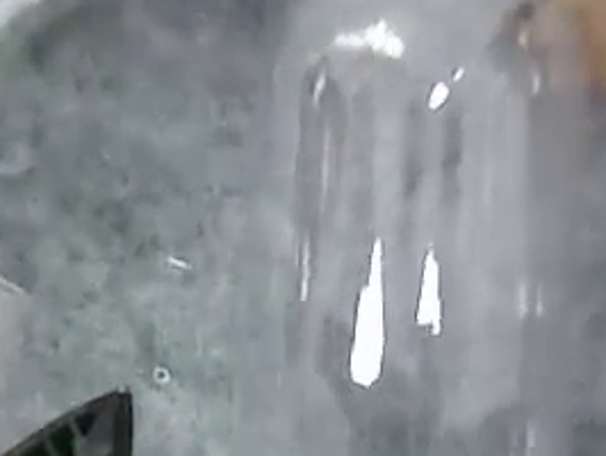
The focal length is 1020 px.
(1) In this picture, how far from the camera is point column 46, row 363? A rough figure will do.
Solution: I'd say 16 cm.
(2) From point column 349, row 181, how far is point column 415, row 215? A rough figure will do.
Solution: Just about 1 cm.
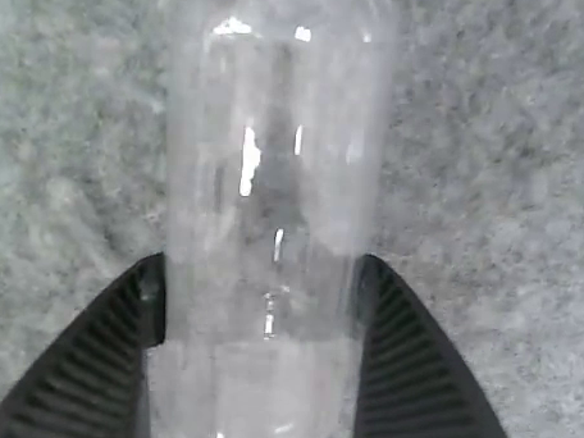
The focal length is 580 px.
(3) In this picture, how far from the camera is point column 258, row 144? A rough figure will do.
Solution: I'd say 12 cm.
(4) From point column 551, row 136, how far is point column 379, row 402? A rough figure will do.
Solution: Just about 8 cm.
